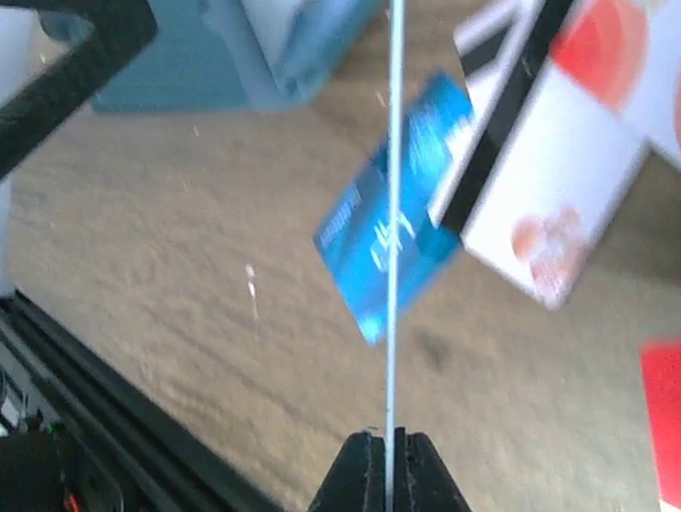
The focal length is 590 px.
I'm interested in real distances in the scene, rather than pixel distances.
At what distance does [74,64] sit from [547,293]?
13.2cm

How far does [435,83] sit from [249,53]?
0.10 meters

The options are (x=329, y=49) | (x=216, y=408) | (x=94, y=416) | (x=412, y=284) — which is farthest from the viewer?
(x=94, y=416)

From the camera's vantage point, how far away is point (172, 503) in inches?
12.34

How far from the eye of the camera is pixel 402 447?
0.09 meters

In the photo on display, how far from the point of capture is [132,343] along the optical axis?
1.192ft

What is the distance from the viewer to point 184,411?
12.30 inches

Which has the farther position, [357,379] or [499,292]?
[357,379]

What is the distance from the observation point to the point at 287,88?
241 mm

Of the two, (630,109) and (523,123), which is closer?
(630,109)

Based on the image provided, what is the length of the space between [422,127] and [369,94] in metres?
0.03

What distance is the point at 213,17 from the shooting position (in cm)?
25.8

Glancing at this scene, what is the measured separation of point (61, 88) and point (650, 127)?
141mm

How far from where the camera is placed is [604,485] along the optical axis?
149mm

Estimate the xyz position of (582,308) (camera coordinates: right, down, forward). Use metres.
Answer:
(0.066, 0.014, 0.156)

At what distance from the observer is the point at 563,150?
0.525 feet

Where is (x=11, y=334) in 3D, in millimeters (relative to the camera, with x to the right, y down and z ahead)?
(-290, 69, 535)

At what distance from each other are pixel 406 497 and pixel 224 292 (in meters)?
0.22

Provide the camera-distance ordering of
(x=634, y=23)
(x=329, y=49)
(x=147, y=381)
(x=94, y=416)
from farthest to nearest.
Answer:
(x=94, y=416) → (x=147, y=381) → (x=329, y=49) → (x=634, y=23)

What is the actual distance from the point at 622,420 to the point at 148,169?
0.30m

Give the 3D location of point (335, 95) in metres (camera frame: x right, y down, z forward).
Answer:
(-0.002, -0.064, 0.236)

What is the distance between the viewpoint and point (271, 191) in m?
0.27

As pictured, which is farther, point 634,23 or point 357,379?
point 357,379
